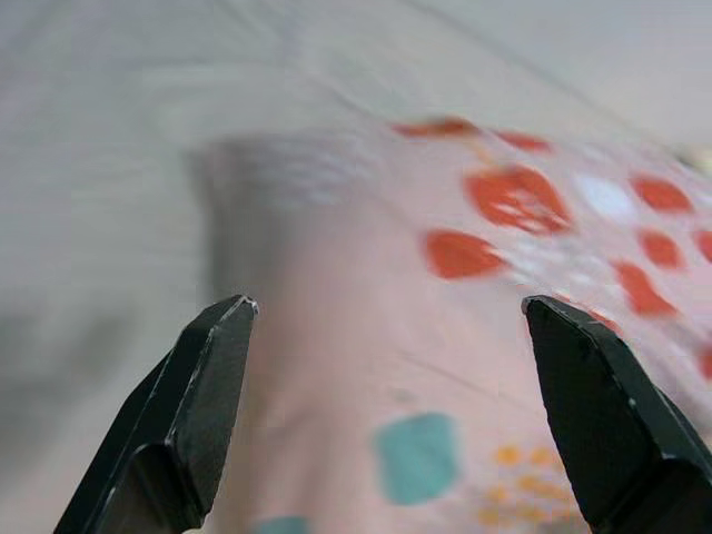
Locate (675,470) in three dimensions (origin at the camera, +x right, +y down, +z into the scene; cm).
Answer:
(4.6, 2.9, 6.5)

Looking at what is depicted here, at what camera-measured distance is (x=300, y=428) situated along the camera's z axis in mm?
270

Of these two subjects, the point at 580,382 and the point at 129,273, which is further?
the point at 129,273

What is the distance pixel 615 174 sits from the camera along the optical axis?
0.435 metres

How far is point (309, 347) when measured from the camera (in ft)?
0.924

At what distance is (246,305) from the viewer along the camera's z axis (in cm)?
11.0

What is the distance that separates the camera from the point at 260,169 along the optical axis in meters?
0.373

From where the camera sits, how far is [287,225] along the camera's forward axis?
1.076 feet

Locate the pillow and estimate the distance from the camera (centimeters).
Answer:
(478, 335), 28.7 centimeters

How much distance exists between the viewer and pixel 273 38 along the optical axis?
23.85 inches

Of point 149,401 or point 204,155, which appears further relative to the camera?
point 204,155

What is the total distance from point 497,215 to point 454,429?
6.31 inches

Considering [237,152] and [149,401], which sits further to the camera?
[237,152]

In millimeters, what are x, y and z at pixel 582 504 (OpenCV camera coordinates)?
(41, 44, 84)

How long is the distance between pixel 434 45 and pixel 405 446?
741 mm

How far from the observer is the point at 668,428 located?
0.225ft

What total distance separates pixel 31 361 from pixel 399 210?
11.45 inches
